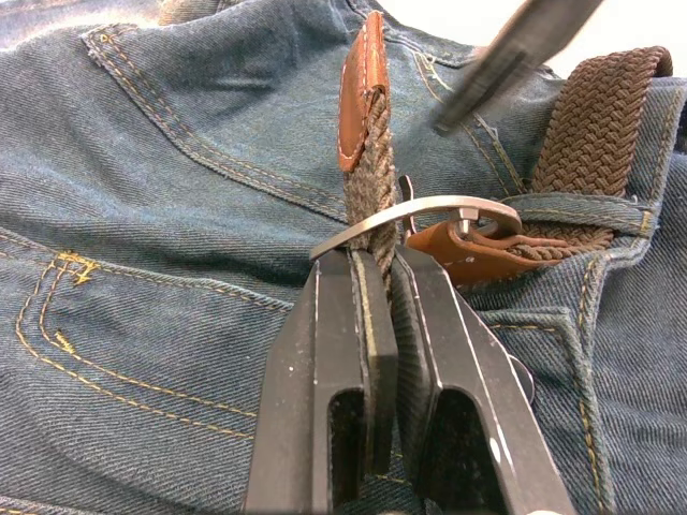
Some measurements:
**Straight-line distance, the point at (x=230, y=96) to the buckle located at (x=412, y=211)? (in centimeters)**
It comes to 12.4 centimeters.

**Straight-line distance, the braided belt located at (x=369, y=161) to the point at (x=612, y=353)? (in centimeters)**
It comes to 8.0 centimeters.

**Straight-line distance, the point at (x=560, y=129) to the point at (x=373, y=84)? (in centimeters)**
It comes to 8.6 centimeters.

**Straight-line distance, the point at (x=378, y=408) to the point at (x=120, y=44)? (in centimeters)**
It comes to 15.7 centimeters.

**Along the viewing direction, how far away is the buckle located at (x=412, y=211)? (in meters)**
That's 0.085 meters.

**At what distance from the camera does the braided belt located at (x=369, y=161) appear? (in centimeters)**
About 8.8 centimeters from the camera.

